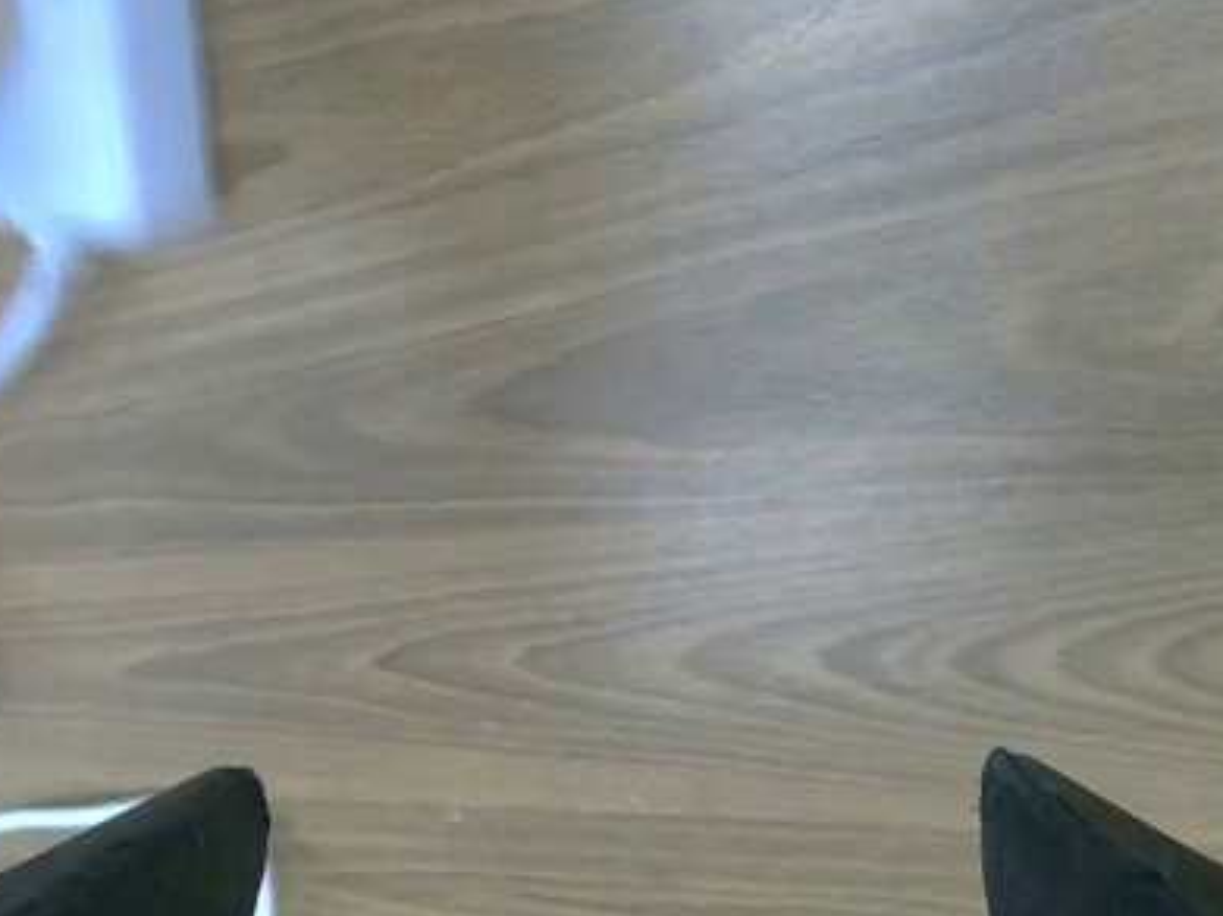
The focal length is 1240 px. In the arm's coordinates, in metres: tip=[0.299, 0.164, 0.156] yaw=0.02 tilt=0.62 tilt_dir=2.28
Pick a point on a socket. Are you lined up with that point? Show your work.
Socket: at (67, 136)
Spot straight below the gripper: (896, 496)
Error right in the image ≈ -0.188 m
Error up in the image ≈ 0.071 m
Image right, in the arm's axes = (cos(yaw), sin(yaw)) = (cos(0.02), sin(0.02)) = (1.000, 0.020)
Image up, in the arm's axes = (-sin(yaw), cos(yaw)) = (-0.020, 1.000)
Move = error right × image right + error up × image up = -0.188 × (1.000, 0.020) + 0.071 × (-0.020, 1.000) = (-0.189, 0.067) m
Goal = tip + move = (0.299, 0.164) + (-0.189, 0.067) = (0.110, 0.231) m
Length of the move = √((-0.189)² + 0.067²) = 0.201 m
Lined up (within 0.02 m)? 0.201 ≥ 0.02, so no
